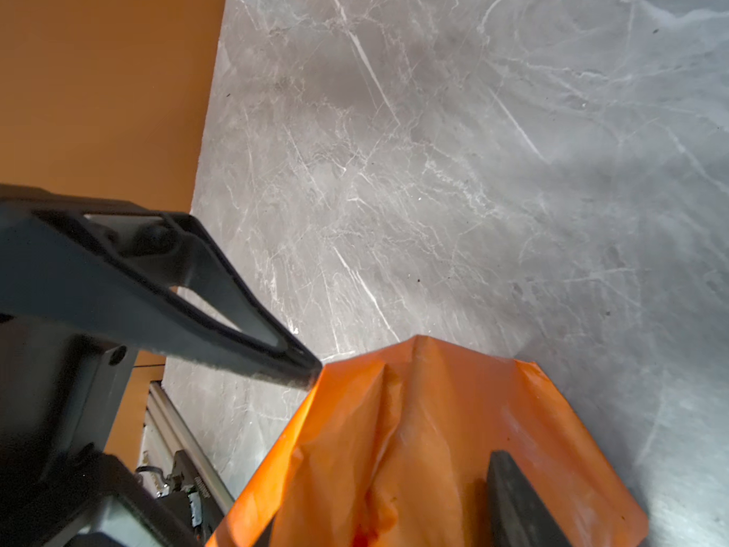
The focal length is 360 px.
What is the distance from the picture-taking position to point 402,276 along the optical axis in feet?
0.862

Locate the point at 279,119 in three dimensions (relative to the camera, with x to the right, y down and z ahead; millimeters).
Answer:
(-99, -172, 443)

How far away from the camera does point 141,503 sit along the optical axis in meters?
0.153

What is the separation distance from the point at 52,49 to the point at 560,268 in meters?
0.743

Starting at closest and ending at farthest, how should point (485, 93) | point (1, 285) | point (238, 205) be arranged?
point (1, 285)
point (485, 93)
point (238, 205)

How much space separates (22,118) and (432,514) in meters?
0.744

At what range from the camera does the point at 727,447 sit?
122 mm

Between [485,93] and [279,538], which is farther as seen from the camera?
[485,93]

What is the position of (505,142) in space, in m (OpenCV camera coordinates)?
(0.087, -0.075, 0.208)

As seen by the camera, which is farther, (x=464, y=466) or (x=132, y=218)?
(x=132, y=218)

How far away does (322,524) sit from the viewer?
0.230 ft

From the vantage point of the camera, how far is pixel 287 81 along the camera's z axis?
0.438 metres

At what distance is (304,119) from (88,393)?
0.320 metres

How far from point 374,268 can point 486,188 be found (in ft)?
0.359

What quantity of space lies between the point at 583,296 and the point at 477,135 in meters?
0.117

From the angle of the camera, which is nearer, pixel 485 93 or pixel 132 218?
pixel 132 218

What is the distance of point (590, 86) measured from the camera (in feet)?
0.567

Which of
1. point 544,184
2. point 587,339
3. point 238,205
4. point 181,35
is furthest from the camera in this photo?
point 181,35

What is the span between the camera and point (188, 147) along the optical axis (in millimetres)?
682

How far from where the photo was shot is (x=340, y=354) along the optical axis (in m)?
0.310

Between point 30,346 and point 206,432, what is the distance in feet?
1.450

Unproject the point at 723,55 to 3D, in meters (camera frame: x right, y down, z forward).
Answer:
(0.153, -0.087, 0.132)

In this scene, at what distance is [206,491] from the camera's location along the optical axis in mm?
480
